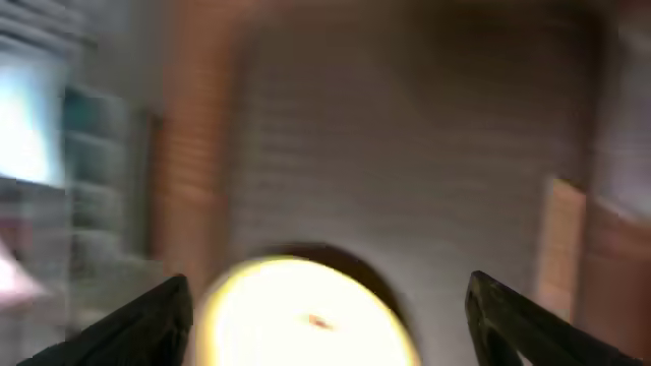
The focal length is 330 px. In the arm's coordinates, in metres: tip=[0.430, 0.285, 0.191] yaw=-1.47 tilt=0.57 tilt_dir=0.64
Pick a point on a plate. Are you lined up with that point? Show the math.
Plate: pixel (304, 315)
Spot straight below the gripper: (394, 234)
Offset right in the picture: about -0.081 m
Offset up in the picture: about -0.078 m
Picture right, in the arm's axes = (cos(yaw), sin(yaw)) = (cos(-1.47), sin(-1.47)) = (0.101, -0.995)
Picture up, in the arm's axes = (-sin(yaw), cos(yaw)) = (0.995, 0.101)
Move = offset right * picture right + offset up * picture up = -0.081 * (0.101, -0.995) + (-0.078) * (0.995, 0.101) = (-0.086, 0.073) m
New position = tip + move = (0.430, 0.285) + (-0.086, 0.073) = (0.344, 0.358) m
Distance to move = sqrt((-0.086)^2 + 0.073^2) = 0.113 m
Lined up (within 0.02 m)? 0.113 >= 0.02, so no
